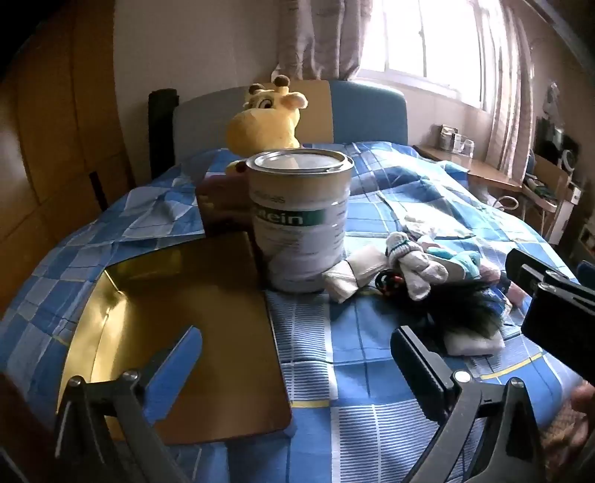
Pixel (102, 282) has a depth from the camera of 27.9 centimetres.
Pixel (388, 383) has a depth from the camera of 19.2 centimetres.
Looking through the camera, pixel (164, 381) is about 7.0 centimetres away.
Pixel (417, 285) appears at a camera distance of 24.8 centimetres.
Of the two, pixel (328, 224) and pixel (123, 270), the farther is pixel (123, 270).
The segment joining pixel (417, 285) and pixel (123, 270) has a length of 44.3 centimetres.
Pixel (152, 310) and pixel (102, 282) sit about 12.1 centimetres from each other.
The distance between the lens and pixel (152, 310) is 27.6 centimetres.
